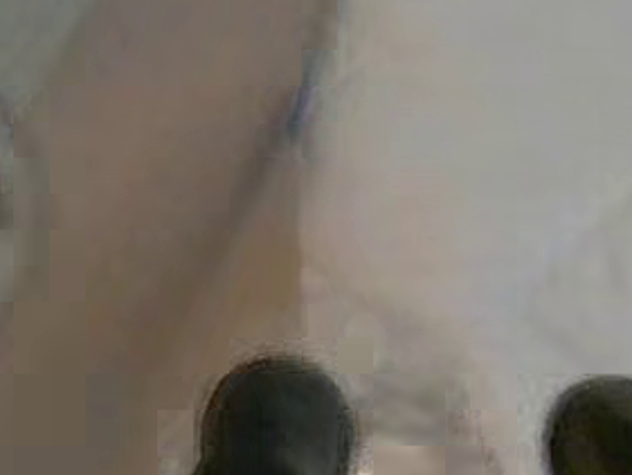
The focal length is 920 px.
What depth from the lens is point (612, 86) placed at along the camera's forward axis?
28.2cm

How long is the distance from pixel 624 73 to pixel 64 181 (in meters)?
0.182

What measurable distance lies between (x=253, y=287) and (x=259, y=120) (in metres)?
0.052

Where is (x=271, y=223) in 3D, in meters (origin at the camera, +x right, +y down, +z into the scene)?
(-0.011, -0.003, 0.243)

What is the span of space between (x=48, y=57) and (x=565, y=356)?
0.433 ft

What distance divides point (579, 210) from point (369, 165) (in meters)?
0.064

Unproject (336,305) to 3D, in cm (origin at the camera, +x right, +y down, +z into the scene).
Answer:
(0.6, 1.8, 24.3)

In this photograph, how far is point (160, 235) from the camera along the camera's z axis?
0.663ft

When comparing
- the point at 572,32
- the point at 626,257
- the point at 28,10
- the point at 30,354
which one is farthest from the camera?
the point at 572,32

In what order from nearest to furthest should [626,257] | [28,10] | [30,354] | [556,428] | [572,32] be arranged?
[556,428], [30,354], [28,10], [626,257], [572,32]

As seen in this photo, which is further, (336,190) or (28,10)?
(336,190)

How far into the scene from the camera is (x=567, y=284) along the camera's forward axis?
231 millimetres

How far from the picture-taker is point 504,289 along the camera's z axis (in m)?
0.234

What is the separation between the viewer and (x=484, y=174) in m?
0.266

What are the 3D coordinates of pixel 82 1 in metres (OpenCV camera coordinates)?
(-0.049, -0.050, 0.205)

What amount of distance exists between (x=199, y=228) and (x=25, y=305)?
0.190 ft

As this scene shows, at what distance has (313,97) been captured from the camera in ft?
0.929

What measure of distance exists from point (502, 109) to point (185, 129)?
10.8cm

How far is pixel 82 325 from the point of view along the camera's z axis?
172 mm

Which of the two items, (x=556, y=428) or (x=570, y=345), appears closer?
(x=556, y=428)

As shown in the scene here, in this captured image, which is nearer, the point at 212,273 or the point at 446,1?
the point at 212,273

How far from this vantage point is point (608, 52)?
29.4cm

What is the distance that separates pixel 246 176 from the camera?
239 millimetres
